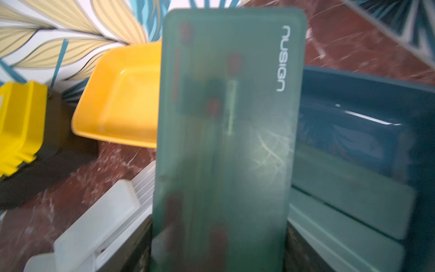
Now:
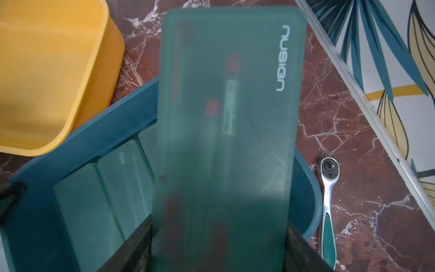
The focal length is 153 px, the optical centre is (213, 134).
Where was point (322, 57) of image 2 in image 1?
[392, 46]
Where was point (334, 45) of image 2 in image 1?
[400, 36]
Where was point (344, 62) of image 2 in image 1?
[418, 48]
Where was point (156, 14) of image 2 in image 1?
hidden
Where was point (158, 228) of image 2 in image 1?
on the gripper
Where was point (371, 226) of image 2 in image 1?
out of view
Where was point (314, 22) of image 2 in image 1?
[373, 21]
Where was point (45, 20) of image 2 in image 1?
[157, 61]
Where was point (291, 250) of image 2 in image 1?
on the gripper
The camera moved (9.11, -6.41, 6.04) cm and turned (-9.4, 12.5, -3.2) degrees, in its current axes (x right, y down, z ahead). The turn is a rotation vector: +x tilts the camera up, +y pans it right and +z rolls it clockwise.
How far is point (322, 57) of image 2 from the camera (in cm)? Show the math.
Same point in image 1: (392, 46)
Lens distortion: small, but non-square pixels can throw off triangulation
Depth by eye ~ 27.1 cm
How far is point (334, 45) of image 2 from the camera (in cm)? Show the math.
Same point in image 1: (400, 36)
Lens distortion: small, but non-square pixels can throw off triangulation
Depth by eye ~ 32.3 cm
